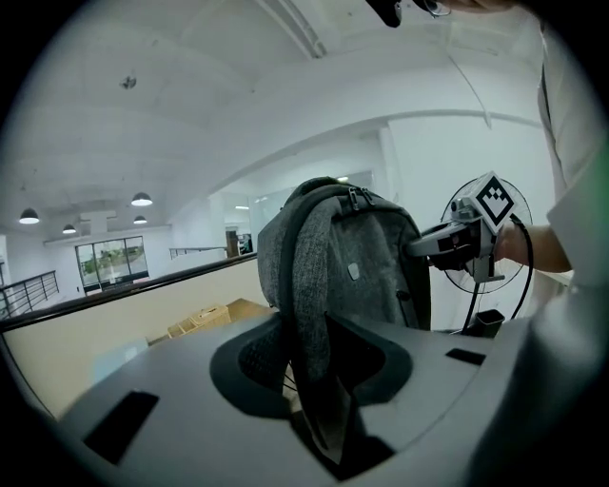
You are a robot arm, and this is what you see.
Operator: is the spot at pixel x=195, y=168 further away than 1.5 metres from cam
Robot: Yep.
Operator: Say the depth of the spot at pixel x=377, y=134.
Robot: 2.56 metres.
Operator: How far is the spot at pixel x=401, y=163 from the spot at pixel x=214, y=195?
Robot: 3.71 metres.
